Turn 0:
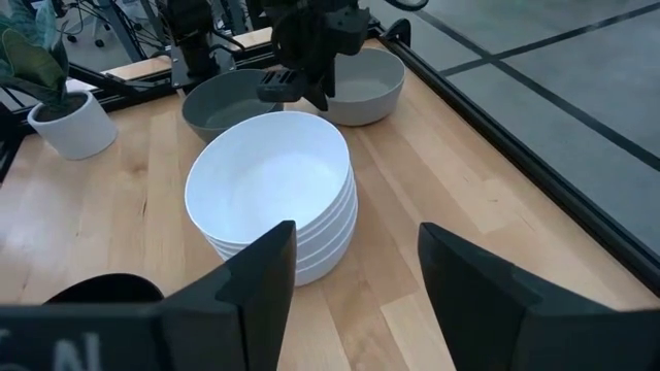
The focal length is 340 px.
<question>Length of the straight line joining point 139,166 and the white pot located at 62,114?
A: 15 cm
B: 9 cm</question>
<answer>A: 15 cm</answer>
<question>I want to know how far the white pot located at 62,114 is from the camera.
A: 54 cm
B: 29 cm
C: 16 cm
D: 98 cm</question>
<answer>A: 54 cm</answer>
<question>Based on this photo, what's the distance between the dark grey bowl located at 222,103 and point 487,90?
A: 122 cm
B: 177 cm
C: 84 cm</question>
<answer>B: 177 cm</answer>
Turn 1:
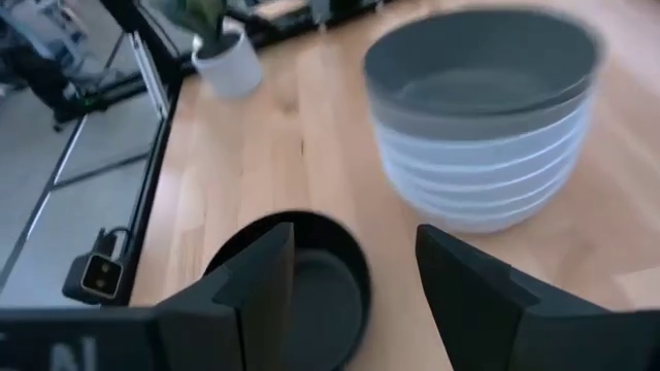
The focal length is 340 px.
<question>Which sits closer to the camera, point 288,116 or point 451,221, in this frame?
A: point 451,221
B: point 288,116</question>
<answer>A: point 451,221</answer>
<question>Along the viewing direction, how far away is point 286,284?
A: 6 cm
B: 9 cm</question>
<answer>B: 9 cm</answer>
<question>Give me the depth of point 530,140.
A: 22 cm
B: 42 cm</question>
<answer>A: 22 cm</answer>
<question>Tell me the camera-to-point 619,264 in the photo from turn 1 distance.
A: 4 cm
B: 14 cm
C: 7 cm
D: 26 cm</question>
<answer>D: 26 cm</answer>
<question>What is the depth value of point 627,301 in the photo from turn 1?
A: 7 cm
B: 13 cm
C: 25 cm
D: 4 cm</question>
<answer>C: 25 cm</answer>
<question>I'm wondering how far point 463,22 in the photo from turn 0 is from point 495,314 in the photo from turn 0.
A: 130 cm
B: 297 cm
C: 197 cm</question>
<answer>B: 297 cm</answer>
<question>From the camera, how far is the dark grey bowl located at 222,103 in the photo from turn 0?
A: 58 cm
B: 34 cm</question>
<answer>A: 58 cm</answer>
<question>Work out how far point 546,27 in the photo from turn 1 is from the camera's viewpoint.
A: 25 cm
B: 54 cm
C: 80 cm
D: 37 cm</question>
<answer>A: 25 cm</answer>
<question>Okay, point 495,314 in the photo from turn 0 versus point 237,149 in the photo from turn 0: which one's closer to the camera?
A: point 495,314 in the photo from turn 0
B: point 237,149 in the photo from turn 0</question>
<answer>A: point 495,314 in the photo from turn 0</answer>
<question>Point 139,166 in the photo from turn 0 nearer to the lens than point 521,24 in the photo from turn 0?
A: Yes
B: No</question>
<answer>A: Yes</answer>
